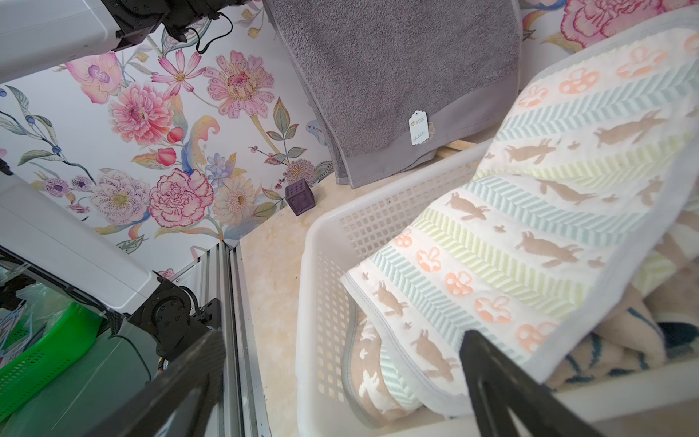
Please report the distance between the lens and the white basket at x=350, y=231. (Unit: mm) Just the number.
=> 369
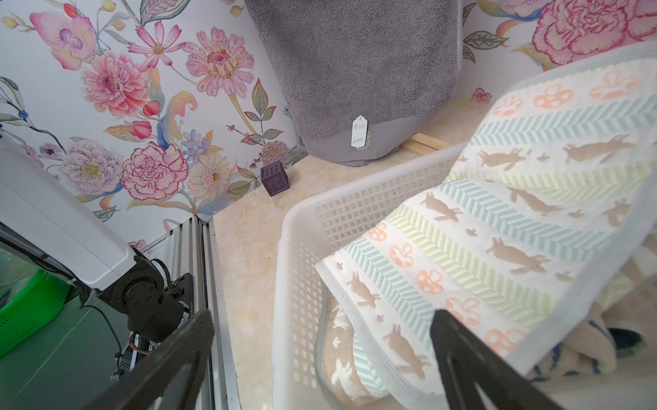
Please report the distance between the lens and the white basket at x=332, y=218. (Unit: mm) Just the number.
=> 361
